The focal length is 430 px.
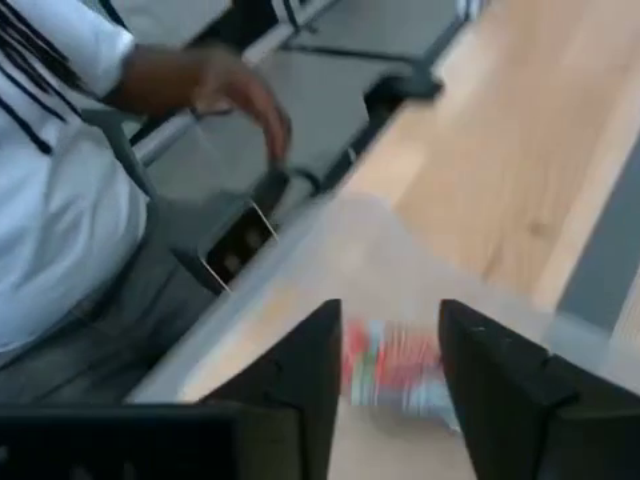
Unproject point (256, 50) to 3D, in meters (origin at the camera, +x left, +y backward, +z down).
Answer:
(0.335, -2.352, -1.019)

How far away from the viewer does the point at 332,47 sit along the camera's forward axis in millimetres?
2197

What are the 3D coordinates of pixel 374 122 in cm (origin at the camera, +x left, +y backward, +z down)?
(-4.2, -33.0, -9.0)

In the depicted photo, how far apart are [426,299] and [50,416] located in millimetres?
199

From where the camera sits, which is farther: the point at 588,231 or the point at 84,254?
the point at 84,254

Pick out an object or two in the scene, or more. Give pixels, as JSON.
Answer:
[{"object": "white shirt", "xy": [30, 174]}]

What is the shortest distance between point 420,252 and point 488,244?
37 millimetres

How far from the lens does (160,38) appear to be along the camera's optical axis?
194.5cm

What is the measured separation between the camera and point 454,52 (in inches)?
14.08

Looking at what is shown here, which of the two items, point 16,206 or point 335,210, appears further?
point 16,206

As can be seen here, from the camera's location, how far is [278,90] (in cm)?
208.9

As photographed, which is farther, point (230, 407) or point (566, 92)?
point (566, 92)

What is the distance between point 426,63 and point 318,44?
2.107m

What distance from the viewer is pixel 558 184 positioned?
0.785 feet

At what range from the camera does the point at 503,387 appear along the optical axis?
0.228 ft

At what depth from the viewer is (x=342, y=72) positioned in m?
1.999

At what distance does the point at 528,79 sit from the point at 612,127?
77 mm

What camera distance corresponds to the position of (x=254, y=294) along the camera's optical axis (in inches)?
9.77
